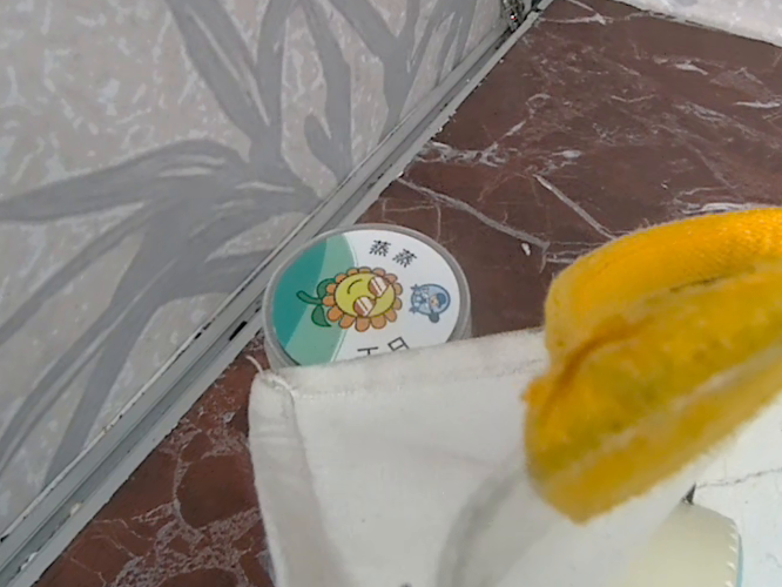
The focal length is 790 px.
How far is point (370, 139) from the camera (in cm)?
58.9
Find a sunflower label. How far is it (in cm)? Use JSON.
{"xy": [366, 292], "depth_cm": 31.5}
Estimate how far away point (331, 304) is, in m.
0.310
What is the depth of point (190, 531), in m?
0.334
